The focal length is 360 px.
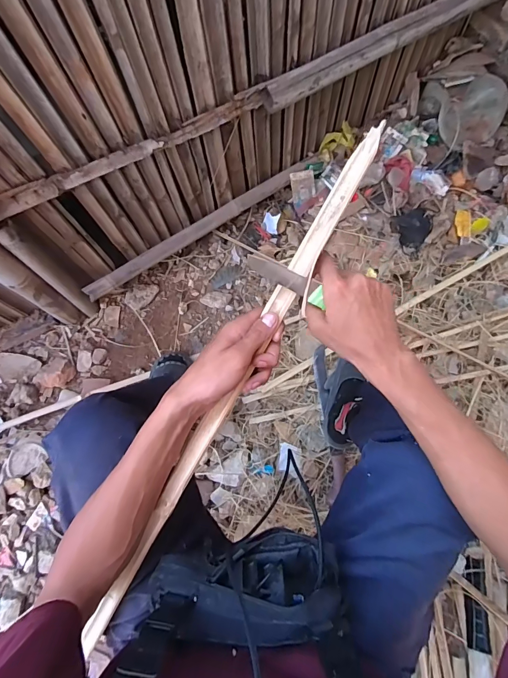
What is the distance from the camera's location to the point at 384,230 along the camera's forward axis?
1.115 m

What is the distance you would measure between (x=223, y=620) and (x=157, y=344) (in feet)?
2.613

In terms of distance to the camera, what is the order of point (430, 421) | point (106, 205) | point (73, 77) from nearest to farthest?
point (430, 421), point (73, 77), point (106, 205)

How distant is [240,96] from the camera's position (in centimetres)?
83.0

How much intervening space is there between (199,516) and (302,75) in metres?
0.962

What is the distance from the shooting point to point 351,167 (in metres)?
0.380

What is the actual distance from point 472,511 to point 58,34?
887mm

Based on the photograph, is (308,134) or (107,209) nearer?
(107,209)

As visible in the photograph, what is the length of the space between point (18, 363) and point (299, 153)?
109.3cm

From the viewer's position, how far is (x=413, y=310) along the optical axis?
3.381 feet

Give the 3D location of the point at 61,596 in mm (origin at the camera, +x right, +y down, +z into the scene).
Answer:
(-201, 269, 373)

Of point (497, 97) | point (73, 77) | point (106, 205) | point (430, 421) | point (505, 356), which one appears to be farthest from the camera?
point (497, 97)

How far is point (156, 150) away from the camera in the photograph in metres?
0.824

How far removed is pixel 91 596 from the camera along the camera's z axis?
0.398 meters

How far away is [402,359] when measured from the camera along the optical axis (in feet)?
1.262

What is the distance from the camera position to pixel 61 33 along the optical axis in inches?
22.75

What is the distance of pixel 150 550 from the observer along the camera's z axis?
0.464m

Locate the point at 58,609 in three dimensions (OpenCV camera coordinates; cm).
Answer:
(-19.6, 27.2, 35.8)

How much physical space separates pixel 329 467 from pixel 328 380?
0.765 feet

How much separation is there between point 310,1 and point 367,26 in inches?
8.87

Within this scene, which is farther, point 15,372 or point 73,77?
point 15,372

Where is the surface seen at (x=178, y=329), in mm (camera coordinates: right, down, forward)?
(-234, -29, 1108)

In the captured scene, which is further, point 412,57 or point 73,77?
point 412,57
